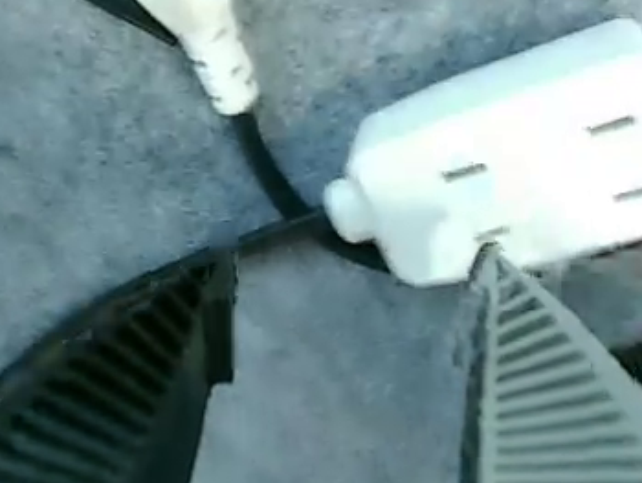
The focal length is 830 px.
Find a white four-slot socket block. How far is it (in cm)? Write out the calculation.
Location: (554, 153)
Opposite edges: (476, 70), (538, 266)
Size in pixels = √((538 − 476)² + (266 − 70)²) = 206 px
Real size ≈ 3.9 cm
Distance from the camera = focal length × real size / size in pixels = 830 × 3.9 / 206 = 15.7 cm
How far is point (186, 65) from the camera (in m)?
0.167
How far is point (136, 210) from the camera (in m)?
0.186
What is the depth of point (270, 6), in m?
0.158
